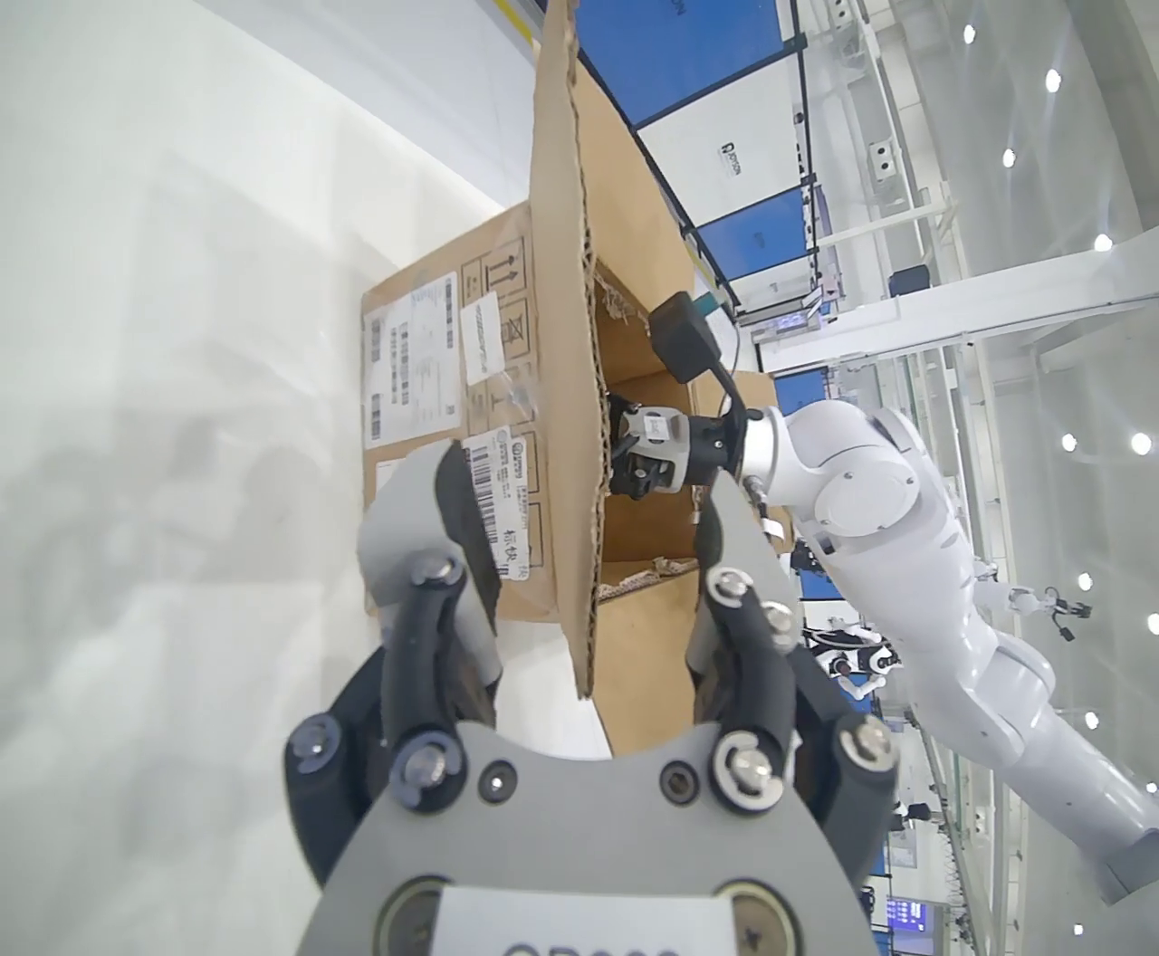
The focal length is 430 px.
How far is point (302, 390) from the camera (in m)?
0.272
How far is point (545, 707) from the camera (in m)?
0.436
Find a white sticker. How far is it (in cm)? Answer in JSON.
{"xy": [412, 339], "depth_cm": 27.6}
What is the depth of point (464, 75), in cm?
144.3
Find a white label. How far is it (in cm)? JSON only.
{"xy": [481, 317], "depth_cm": 24.3}
